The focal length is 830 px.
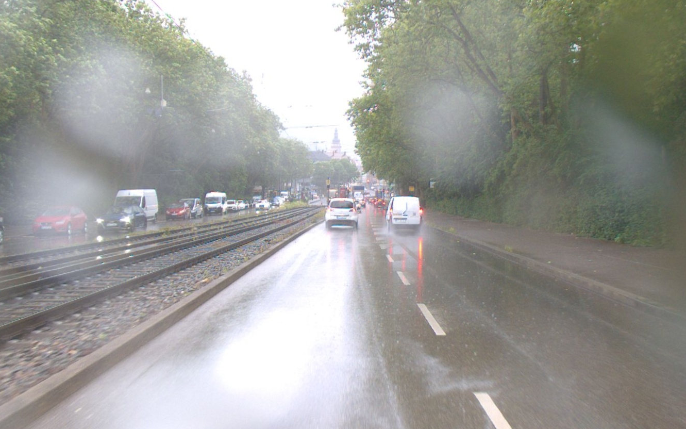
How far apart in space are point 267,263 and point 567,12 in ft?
38.5

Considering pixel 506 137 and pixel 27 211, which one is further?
pixel 27 211

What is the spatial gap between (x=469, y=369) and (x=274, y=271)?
10.6m

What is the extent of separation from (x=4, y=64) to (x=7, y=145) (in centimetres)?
1441

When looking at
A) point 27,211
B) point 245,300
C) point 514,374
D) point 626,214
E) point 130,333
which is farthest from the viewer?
point 27,211

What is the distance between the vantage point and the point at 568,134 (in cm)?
3255

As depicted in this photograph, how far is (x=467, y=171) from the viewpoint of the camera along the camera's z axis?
57.8m

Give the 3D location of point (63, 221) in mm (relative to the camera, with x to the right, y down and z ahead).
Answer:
(-14067, 352, 42607)

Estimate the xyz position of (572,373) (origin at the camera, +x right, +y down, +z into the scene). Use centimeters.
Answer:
(206, 136, 741)

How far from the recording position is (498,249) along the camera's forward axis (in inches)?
1011

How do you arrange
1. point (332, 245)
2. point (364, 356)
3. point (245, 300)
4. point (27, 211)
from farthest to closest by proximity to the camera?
point (27, 211) > point (332, 245) > point (245, 300) > point (364, 356)

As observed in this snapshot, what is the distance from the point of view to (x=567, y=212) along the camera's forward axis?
34.5 metres

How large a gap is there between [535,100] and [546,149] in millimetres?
10653

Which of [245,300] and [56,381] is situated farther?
[245,300]

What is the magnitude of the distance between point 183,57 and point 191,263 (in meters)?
59.8

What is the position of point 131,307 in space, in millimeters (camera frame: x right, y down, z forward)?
(-2785, 1167, 11093)

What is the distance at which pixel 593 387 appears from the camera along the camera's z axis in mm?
6826

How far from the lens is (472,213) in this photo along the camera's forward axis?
66171 millimetres

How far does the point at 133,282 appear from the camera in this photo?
45.5 ft

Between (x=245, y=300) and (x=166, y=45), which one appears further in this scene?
(x=166, y=45)

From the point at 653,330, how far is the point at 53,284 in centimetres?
977

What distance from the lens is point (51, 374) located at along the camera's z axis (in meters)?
6.71

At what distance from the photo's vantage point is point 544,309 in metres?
11.5
